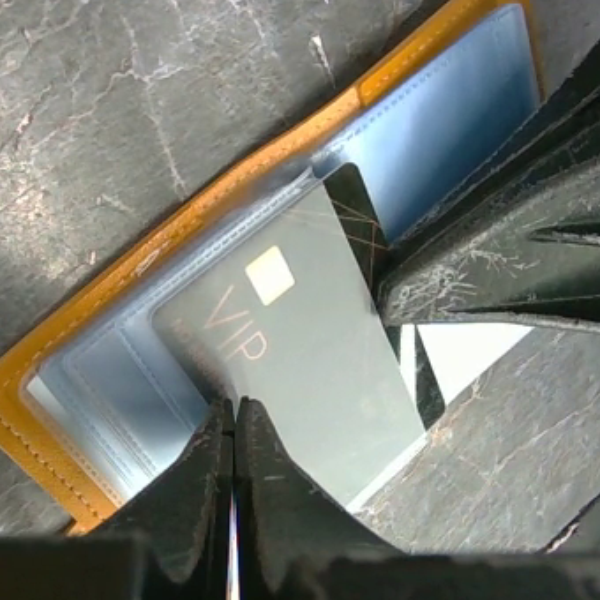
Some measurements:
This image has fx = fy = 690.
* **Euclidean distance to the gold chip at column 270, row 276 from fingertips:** 3.2 centimetres.
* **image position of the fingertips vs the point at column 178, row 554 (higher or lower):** Higher.
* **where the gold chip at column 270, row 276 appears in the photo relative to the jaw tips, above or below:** Above.
